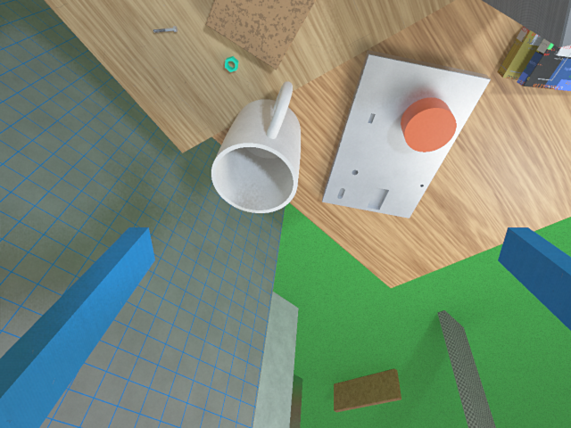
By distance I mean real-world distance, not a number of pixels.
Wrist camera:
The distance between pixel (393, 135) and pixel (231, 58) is 7.6 inches.
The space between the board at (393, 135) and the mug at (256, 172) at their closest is 1.8 inches.
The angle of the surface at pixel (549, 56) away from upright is 77°.
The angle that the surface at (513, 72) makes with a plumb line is 90°.
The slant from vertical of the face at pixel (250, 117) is 2°.
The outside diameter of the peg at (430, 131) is 2.0 inches.
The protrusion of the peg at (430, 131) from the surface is 1.0 inches.
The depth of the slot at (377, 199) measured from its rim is 0.3 inches.
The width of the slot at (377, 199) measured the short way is 0.7 inches.
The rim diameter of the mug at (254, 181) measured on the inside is 3.0 inches.
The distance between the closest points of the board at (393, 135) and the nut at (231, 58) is 5.0 inches.
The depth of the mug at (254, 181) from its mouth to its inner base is 3.7 inches.
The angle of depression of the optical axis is 47°.
